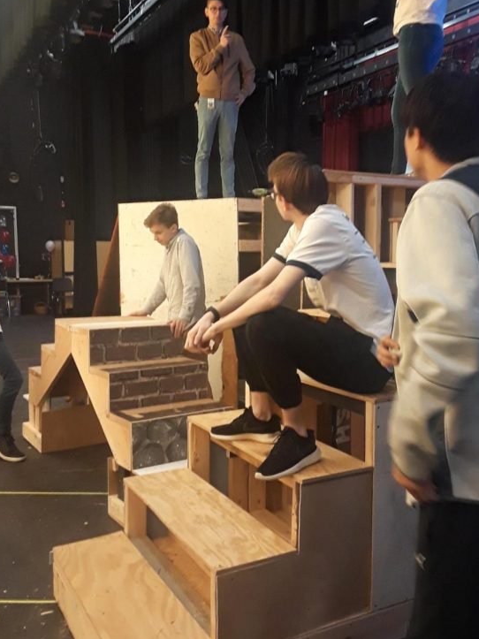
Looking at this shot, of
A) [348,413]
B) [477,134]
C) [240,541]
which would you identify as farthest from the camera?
[348,413]

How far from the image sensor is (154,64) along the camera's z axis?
860 centimetres

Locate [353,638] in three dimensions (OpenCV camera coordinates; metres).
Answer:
(0.36, 1.00, 2.01)

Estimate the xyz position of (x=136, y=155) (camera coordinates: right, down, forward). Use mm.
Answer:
(-1641, -2624, 9976)

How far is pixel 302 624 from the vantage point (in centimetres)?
194

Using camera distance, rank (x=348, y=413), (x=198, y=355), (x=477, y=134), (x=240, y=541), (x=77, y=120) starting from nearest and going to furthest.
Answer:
1. (x=477, y=134)
2. (x=240, y=541)
3. (x=348, y=413)
4. (x=198, y=355)
5. (x=77, y=120)

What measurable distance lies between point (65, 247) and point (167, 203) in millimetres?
8013

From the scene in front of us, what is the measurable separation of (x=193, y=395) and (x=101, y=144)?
7.84m

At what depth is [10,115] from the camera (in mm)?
11391

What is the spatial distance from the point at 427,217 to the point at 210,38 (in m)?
4.10

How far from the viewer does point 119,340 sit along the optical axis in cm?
329

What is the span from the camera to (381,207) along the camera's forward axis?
318 centimetres

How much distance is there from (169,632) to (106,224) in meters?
9.09

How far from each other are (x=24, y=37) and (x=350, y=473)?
7343 mm

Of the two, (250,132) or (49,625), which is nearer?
(49,625)

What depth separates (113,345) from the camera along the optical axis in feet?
10.8

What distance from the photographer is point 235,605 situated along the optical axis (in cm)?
183

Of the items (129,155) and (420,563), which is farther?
(129,155)

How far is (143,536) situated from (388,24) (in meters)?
5.26

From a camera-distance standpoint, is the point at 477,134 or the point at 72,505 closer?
the point at 477,134

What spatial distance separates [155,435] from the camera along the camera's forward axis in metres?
3.09

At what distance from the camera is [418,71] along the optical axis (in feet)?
8.62

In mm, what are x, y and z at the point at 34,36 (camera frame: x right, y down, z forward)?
(-2335, -3229, 7116)
